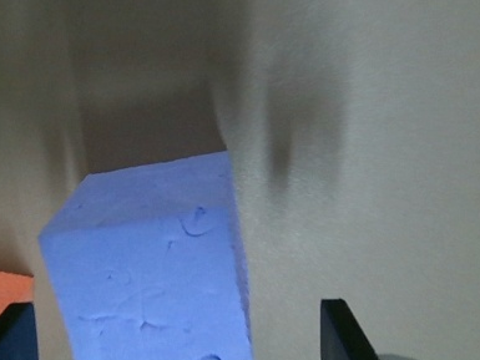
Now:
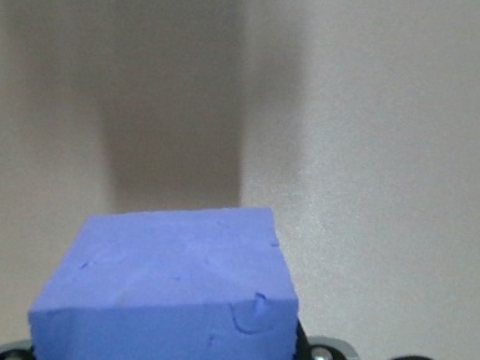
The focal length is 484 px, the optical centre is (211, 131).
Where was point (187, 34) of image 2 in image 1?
out of view
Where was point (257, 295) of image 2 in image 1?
moved
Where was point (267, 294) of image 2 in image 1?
moved
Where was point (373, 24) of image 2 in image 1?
out of view
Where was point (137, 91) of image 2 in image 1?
out of view
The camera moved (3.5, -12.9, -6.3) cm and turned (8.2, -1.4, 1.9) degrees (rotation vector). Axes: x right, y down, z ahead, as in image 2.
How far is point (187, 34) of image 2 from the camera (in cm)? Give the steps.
Match in image 1: out of view, so can't triangulate
Depth by eye ≈ 23.6 cm
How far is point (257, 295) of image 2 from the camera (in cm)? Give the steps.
Match in image 1: it moved, so can't triangulate
Depth by eye ≈ 11.4 cm
